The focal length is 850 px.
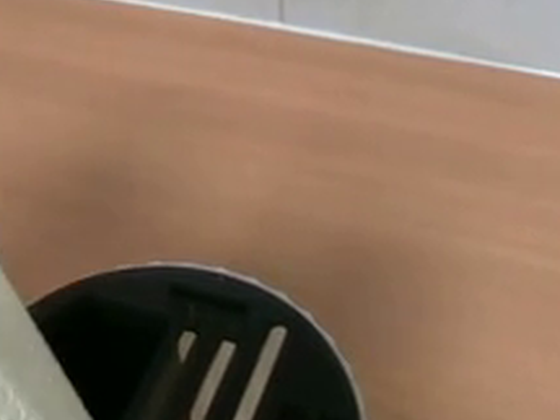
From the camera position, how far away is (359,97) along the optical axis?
0.71 meters

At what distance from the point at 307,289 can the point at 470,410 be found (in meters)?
0.14

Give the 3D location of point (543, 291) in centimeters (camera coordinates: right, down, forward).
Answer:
(17.6, 5.6, 58.7)

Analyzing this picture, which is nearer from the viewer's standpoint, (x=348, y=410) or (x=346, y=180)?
(x=348, y=410)

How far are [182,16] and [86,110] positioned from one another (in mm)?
134

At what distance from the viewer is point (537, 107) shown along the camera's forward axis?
689 millimetres

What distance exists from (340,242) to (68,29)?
0.35m

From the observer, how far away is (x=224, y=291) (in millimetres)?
321

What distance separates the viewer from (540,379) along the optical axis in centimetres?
53.9

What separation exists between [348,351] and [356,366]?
1.4 centimetres

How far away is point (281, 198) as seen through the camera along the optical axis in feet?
2.17

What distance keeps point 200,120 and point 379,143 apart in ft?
0.50

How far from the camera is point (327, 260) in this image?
61.3cm

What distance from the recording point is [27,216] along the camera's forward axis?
0.66 m

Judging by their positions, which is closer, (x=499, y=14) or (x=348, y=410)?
(x=348, y=410)

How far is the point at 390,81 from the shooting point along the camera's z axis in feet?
2.35

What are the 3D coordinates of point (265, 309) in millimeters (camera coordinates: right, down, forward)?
(-6, 38, 316)

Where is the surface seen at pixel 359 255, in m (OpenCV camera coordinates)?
(0.055, 0.033, 0.615)

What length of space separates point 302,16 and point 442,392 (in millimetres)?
358

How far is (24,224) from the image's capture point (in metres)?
0.65
